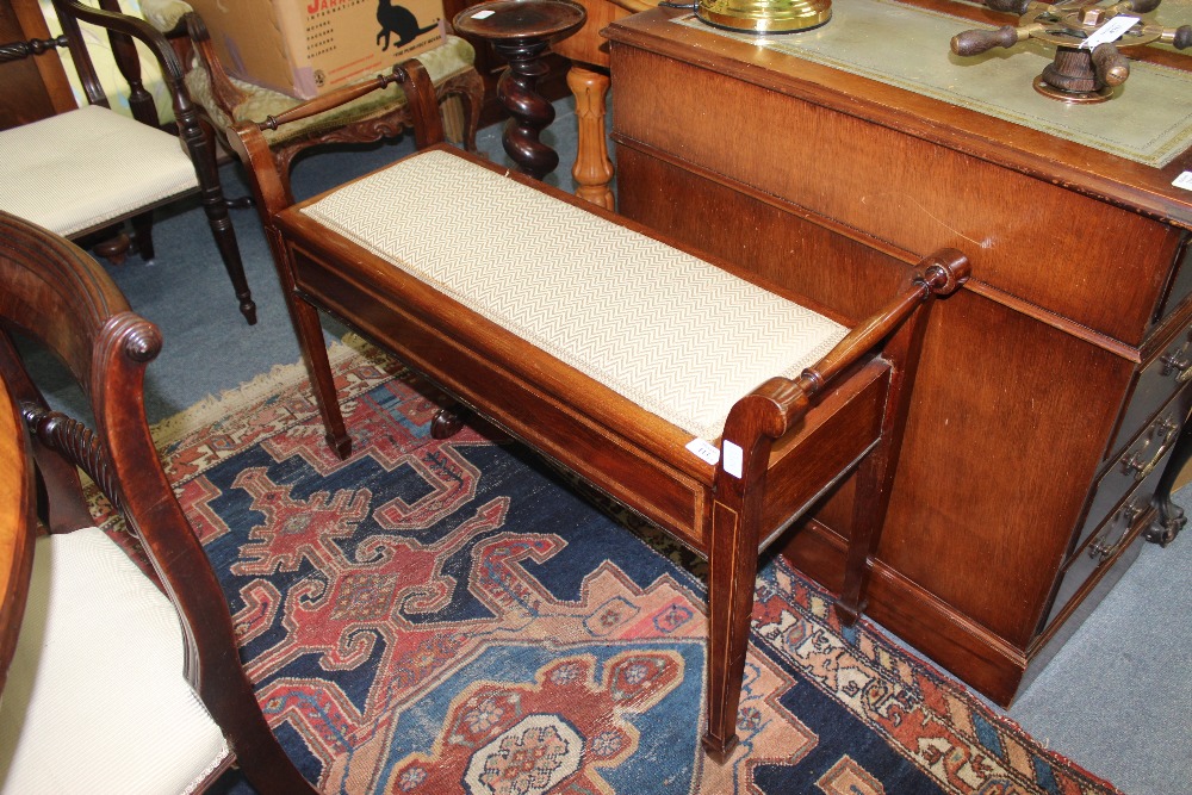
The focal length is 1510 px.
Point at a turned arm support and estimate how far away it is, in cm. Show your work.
Location: (846, 353)
Endpoints: (725, 436), (963, 255)
Span in pixels = sqrt((963 - 725)^2 + (436 - 255)^2) = 299 px
Real span: about 39.6 cm
Depth = focal length * real span / span in pixels = 1510 * 39.6 / 299 = 200.0 cm
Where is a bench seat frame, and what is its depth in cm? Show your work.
Location: (606, 420)
Endpoints: (272, 247), (880, 515)
Span in pixels = sqrt((880 - 272)^2 + (515 - 247)^2) = 664 px
Real span: about 97.5 cm
Depth = focal length * real span / span in pixels = 1510 * 97.5 / 664 = 221.7 cm
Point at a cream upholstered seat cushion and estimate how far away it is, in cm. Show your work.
Location: (581, 289)
Endpoints: (342, 188), (795, 374)
Span in pixels = sqrt((795 - 342)^2 + (374 - 188)^2) = 490 px
Real span: about 75.7 cm
Depth = focal length * real span / span in pixels = 1510 * 75.7 / 490 = 233.3 cm
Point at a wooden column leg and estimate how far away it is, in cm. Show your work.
Location: (881, 469)
Endpoints: (845, 623), (917, 309)
Span in pixels = sqrt((917 - 845)^2 + (623 - 309)^2) = 322 px
Real span: about 50.6 cm
Depth = focal length * real span / span in pixels = 1510 * 50.6 / 322 = 237.3 cm
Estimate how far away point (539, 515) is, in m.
2.898
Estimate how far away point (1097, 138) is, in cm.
205.3
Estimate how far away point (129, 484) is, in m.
1.740
